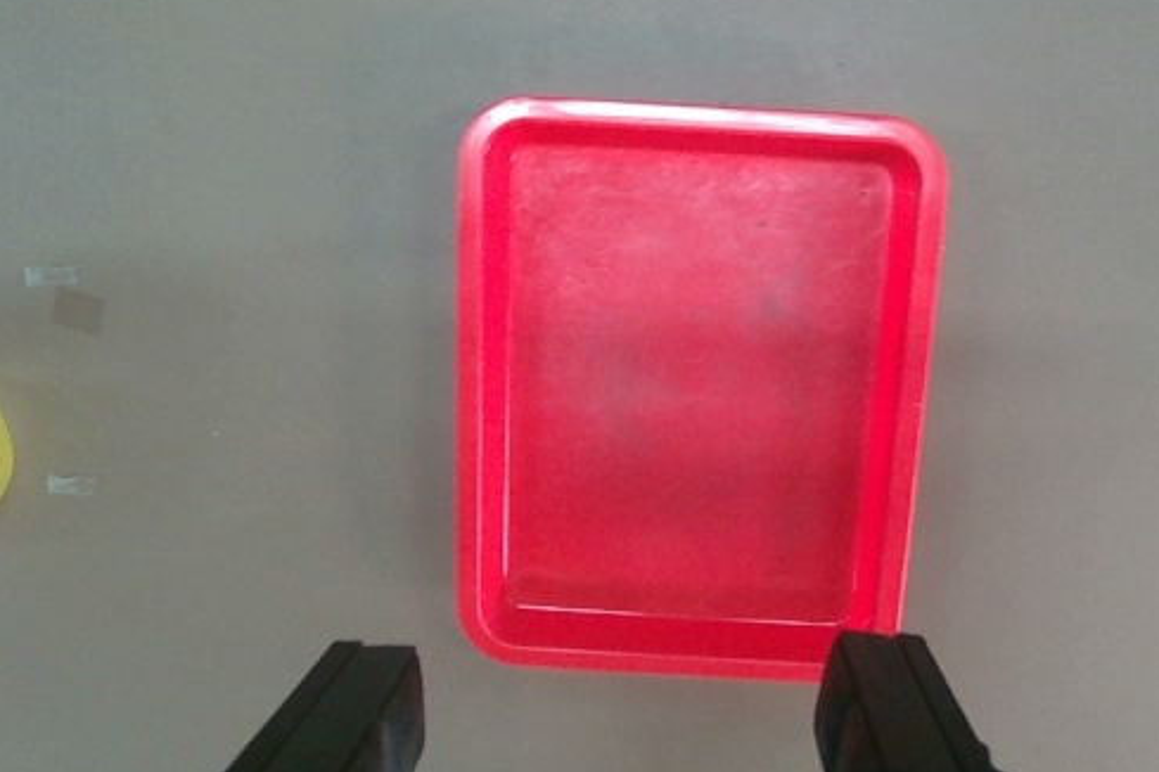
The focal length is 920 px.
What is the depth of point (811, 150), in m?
0.515
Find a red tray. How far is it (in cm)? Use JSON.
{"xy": [698, 285], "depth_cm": 53.8}
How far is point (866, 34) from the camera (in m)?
0.511
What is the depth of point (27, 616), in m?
0.592
